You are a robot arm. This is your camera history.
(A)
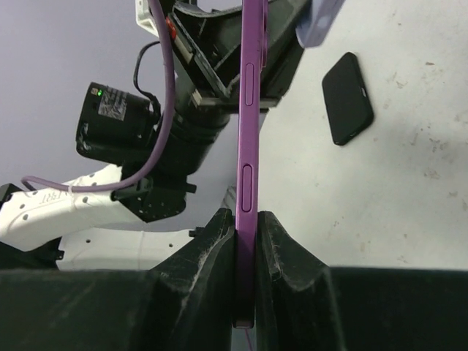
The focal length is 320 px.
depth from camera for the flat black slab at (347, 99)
47.9 centimetres.
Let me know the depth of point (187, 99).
26.4 centimetres.
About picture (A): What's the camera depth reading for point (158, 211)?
35.5 centimetres.
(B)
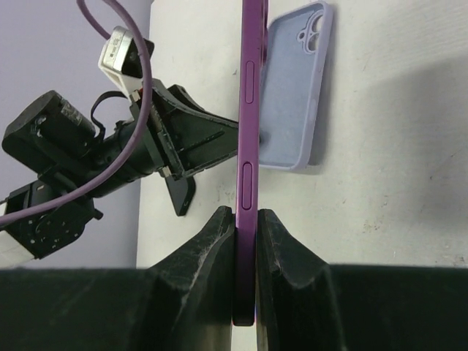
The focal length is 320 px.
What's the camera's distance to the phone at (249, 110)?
12.2 centimetres.
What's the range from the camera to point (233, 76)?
42.4 centimetres.
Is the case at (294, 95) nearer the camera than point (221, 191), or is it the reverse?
The case at (294, 95).
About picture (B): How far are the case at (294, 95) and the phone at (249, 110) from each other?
20.0 centimetres.
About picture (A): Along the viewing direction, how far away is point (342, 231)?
43.7 centimetres.
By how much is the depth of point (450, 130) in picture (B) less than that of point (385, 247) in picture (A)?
18.3 centimetres.
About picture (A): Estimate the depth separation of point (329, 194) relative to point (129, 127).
19.9 centimetres.
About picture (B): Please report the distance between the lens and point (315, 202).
27.9 centimetres.
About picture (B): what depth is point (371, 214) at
22.8 centimetres.
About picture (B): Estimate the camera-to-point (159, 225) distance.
66.1 centimetres.
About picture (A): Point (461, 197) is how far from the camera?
29.8 centimetres.
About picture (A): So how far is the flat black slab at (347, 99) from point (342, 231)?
20.3 centimetres.
